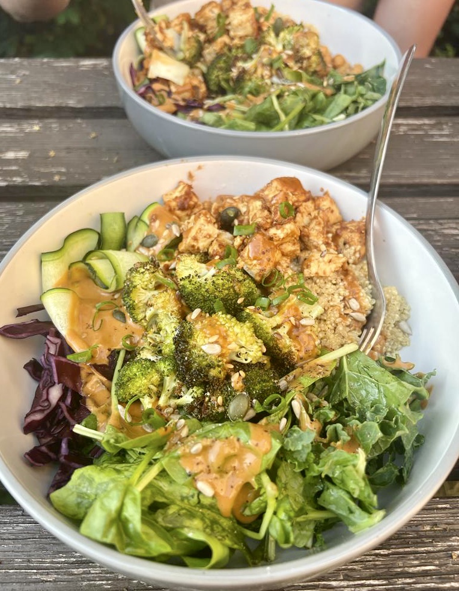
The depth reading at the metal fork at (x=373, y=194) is 40 cm.
